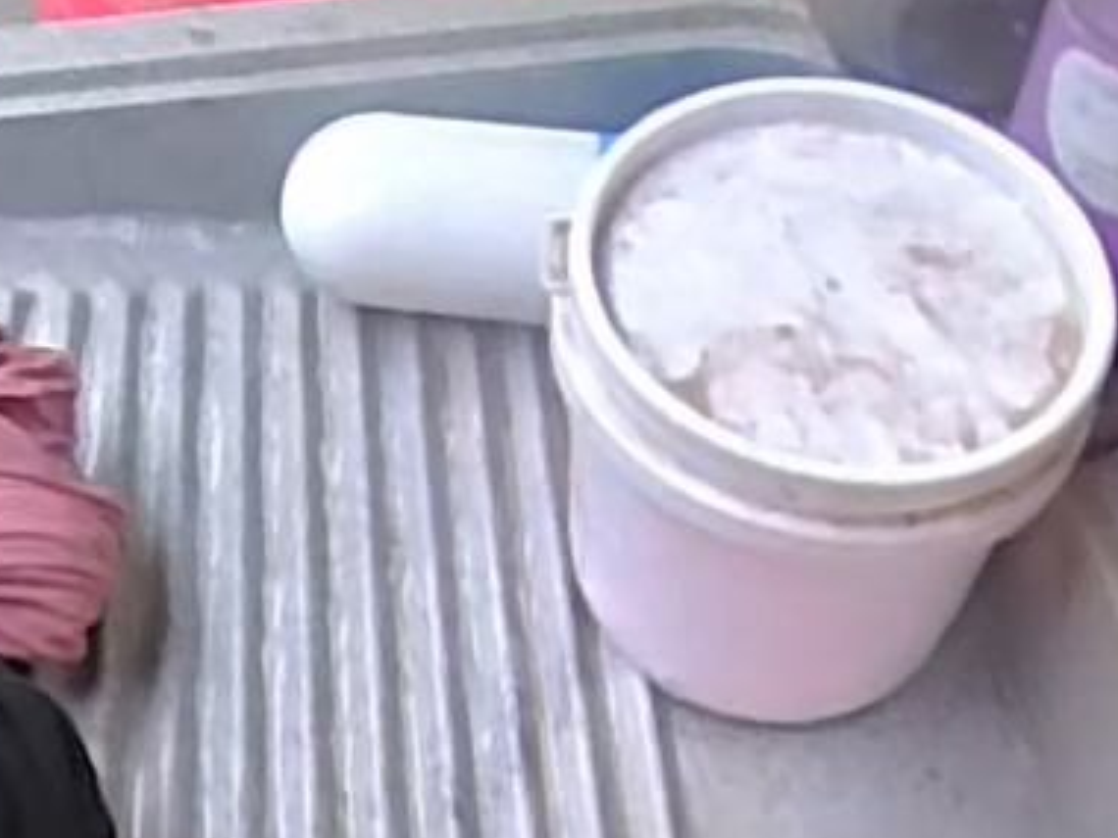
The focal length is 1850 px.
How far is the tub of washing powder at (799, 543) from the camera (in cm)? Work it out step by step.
Edges: (804, 76), (804, 725)
True size ≈ 16.6 cm
Size in pixels = 725 − 76 = 649 px
Distance from the camera = focal length × true size / size in pixels = 1850 × 16.6 / 649 = 47.3 cm
